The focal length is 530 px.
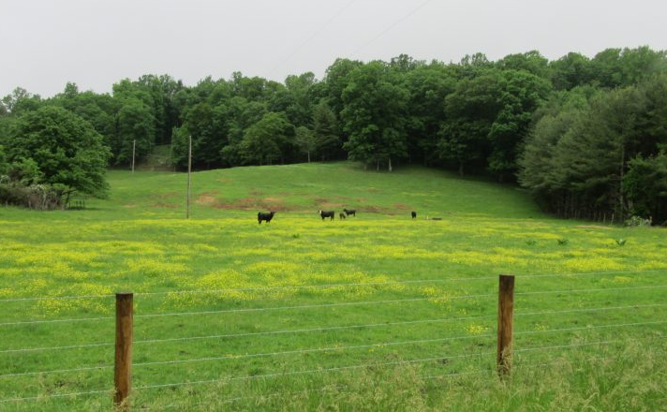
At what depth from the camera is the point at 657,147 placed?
57.9 m

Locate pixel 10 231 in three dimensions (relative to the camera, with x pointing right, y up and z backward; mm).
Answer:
(-20325, -1628, -33667)

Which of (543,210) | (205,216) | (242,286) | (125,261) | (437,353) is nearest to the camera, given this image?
(437,353)

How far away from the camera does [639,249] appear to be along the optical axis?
29034mm

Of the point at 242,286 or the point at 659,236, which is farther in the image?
the point at 659,236

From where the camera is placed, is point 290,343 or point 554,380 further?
point 290,343

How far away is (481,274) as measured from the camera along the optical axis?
2075cm

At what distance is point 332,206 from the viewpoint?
70627 mm

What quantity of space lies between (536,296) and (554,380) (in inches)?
447

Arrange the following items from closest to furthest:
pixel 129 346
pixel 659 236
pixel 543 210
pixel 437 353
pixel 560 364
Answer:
pixel 129 346
pixel 560 364
pixel 437 353
pixel 659 236
pixel 543 210

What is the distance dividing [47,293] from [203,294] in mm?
4789

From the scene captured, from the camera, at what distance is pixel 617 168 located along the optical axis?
200ft

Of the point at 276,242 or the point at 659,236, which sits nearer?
the point at 276,242

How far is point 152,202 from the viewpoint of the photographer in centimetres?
6994

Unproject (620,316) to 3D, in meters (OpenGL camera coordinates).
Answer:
(7.81, -3.00, -14.49)

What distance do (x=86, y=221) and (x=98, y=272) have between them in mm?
28335

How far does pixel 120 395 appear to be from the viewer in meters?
5.82

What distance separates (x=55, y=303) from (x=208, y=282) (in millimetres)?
4804

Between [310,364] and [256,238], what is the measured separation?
74.1ft

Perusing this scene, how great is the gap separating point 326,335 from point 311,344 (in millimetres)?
643

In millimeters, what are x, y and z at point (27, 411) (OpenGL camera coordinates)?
(-4393, -2954, -7658)

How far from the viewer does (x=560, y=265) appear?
74.9 feet

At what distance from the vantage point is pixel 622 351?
7584 mm
